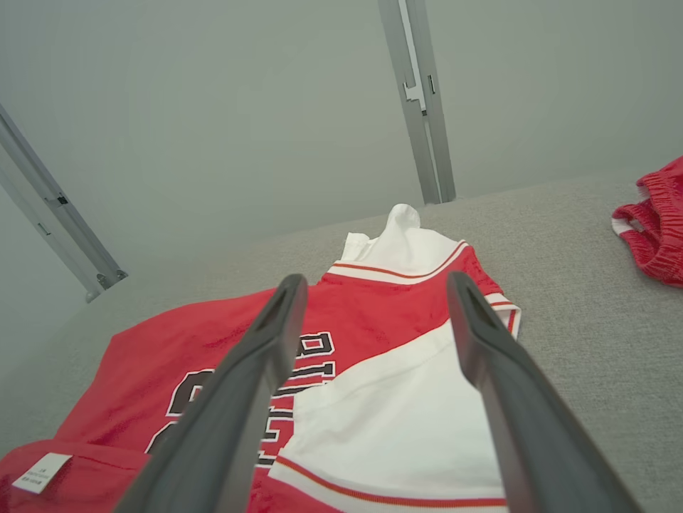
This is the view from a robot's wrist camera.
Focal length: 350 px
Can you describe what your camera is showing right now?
Red and white clothing, one piece with black lettering outlined in white, lies on a grey textured surface in front of a pale panelled wall, with two dark gripper fingers in the foreground.

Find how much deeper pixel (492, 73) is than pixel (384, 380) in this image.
The distance from the camera to pixel (492, 73) exceeds that to pixel (384, 380) by 15.6 in.

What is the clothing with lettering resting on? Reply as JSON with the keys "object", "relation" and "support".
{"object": "clothing with lettering", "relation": "on", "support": "grey textured surface"}

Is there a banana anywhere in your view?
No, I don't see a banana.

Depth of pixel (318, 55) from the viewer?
From where the picture was taken, pixel (318, 55) is about 27.2 in away.

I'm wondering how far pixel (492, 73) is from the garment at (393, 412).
The distance from the garment at (393, 412) to pixel (492, 73) is 25.9 in.

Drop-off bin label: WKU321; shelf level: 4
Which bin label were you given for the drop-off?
The drop-off bin label is WKU321.

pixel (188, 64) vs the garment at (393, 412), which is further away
Comparing how far pixel (188, 64) and the garment at (393, 412) are from the camera, the farther is pixel (188, 64).

